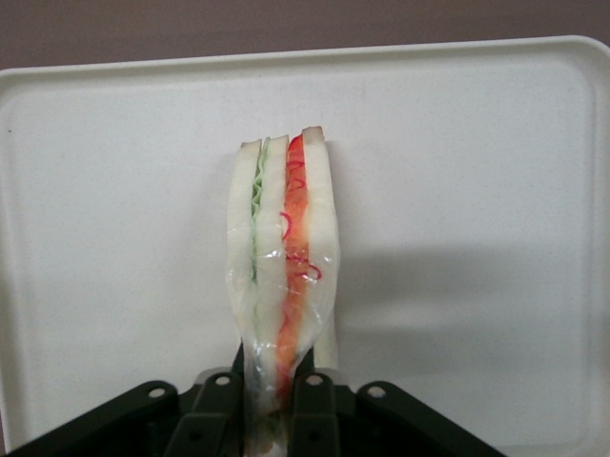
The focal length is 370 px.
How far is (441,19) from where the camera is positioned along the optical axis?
0.703 ft

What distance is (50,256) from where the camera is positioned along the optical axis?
0.748 ft

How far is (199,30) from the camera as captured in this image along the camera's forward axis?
0.217 m

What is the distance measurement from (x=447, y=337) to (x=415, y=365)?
2.7 cm

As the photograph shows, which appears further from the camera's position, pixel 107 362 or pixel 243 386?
pixel 107 362

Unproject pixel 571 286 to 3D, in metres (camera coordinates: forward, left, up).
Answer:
(0.226, -0.162, -0.032)

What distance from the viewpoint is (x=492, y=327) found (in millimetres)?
229

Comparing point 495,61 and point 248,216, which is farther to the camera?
point 495,61

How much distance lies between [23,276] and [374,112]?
0.238 metres

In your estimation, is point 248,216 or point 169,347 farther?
point 169,347

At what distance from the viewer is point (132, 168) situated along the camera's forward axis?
22.3 cm

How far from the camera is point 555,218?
22.2 cm

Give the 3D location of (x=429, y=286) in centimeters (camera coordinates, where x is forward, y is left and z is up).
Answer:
(22.7, -7.5, -3.2)

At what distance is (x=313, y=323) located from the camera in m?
0.130

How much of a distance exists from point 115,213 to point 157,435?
0.520 feet

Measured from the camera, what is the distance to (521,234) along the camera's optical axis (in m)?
0.223

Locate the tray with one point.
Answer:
(476, 190)

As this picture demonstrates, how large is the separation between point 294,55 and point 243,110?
4.4cm
